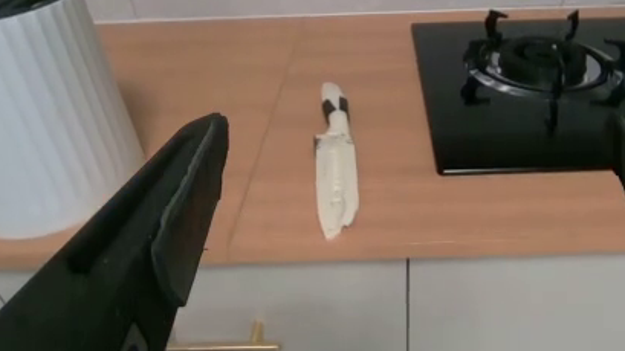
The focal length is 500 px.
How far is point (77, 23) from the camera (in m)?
0.419
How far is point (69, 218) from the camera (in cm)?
44.5
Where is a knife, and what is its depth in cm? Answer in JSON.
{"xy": [338, 194], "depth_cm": 45.6}
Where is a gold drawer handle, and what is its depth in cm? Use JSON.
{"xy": [255, 345], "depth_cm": 50.8}
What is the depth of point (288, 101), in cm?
63.0
